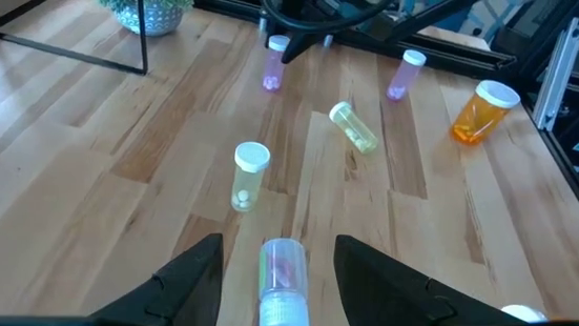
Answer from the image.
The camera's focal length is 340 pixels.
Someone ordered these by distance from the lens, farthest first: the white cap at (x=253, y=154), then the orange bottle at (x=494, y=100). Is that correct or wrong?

wrong

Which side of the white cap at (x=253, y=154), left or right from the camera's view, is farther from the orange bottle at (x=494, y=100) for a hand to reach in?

left

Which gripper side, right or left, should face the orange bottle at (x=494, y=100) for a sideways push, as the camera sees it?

right

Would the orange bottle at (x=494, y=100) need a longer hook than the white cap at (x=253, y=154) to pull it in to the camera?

yes

